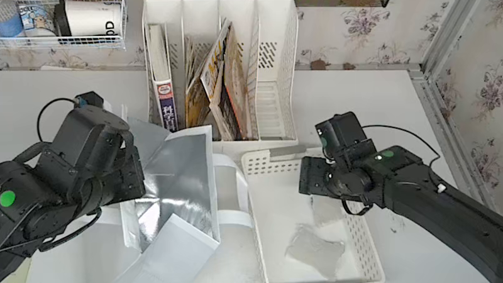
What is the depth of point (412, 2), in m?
1.12
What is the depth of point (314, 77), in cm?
123.4
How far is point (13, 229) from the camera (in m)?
0.40
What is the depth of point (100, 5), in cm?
96.2
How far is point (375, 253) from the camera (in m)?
0.82
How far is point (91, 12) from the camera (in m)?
0.95
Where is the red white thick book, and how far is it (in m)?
(163, 83), 0.864 m
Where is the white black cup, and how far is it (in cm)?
(71, 17), 95.8 cm
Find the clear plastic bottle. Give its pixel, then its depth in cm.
(2, 14), 92.9 cm
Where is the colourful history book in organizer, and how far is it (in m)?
(234, 115), 0.955 m
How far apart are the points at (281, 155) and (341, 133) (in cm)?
29.3
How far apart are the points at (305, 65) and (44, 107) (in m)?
0.88
